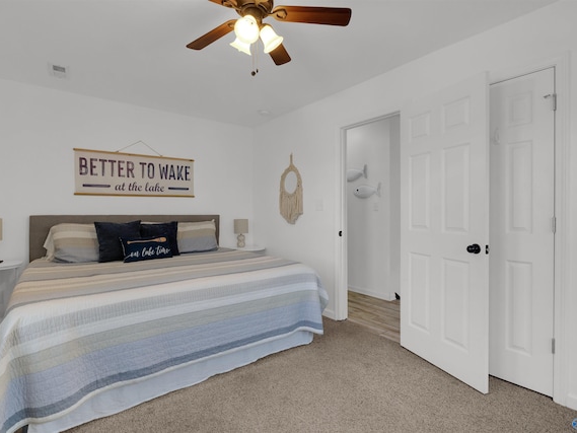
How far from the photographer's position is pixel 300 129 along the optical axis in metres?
3.73

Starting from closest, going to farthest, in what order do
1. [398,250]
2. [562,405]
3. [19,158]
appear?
[562,405]
[19,158]
[398,250]

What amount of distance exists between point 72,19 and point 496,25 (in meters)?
2.80

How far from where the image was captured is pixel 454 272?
2.15m

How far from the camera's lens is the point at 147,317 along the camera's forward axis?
1876mm

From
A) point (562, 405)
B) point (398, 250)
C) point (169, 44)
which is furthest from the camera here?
point (398, 250)

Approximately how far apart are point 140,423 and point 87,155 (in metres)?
2.79

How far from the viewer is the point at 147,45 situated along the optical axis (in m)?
2.31

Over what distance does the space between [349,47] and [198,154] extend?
2477 millimetres

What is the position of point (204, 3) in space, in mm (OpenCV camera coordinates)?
(-505, -1278, 1860)

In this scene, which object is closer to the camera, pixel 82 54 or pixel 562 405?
pixel 562 405

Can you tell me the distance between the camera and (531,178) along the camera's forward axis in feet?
6.43

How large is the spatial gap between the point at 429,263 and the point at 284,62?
1787 millimetres

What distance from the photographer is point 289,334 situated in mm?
2494

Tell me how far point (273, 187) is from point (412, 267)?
7.38ft

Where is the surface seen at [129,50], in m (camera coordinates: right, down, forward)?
(-1.22, -1.28, 2.38)

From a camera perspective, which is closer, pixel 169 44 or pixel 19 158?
pixel 169 44

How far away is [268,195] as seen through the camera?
431 centimetres

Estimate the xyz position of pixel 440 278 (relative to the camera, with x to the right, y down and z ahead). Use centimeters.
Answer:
(111, 45, 225)

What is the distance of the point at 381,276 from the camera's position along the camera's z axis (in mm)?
4181

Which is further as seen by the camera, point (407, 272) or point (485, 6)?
point (407, 272)

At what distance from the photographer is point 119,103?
138 inches

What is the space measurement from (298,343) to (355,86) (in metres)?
2.47
